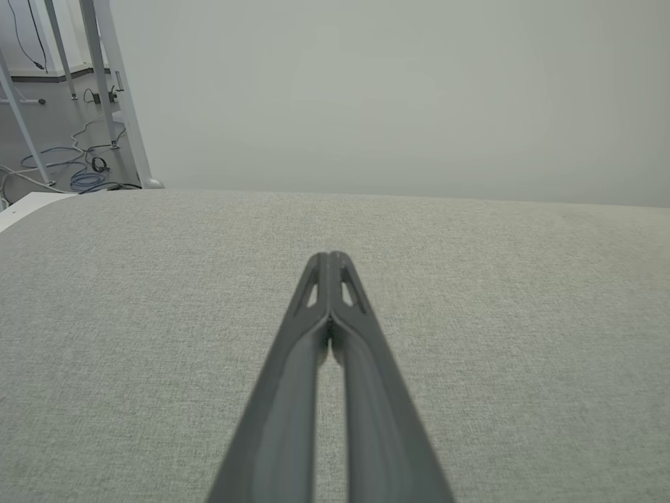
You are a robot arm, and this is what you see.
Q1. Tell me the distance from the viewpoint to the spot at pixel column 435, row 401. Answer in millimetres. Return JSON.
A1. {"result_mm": 224}

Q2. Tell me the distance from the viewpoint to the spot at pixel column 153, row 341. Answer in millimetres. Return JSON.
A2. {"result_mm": 242}

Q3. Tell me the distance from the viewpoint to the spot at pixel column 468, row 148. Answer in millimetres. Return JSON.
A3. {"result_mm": 636}

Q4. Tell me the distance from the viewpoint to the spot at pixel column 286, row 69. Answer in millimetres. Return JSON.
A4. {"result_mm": 562}

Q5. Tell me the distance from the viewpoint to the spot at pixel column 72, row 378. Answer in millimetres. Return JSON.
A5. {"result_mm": 215}

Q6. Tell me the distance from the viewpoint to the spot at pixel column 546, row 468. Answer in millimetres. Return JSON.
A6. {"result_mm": 199}

